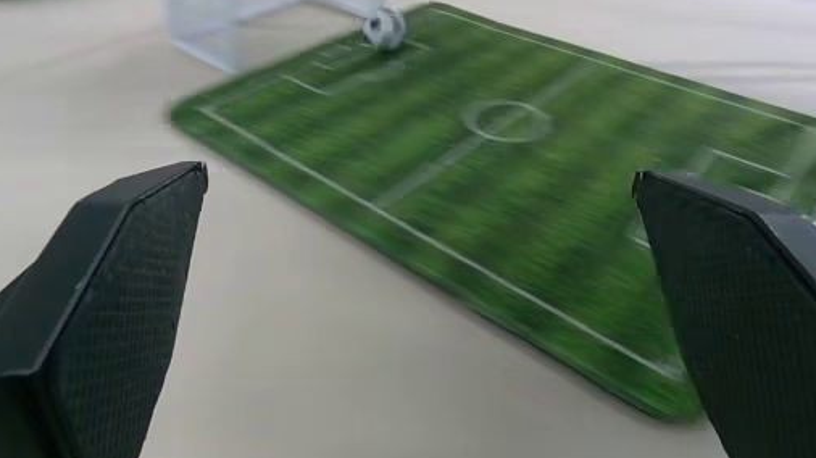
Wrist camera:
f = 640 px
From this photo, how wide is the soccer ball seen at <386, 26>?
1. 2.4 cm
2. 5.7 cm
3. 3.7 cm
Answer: 1
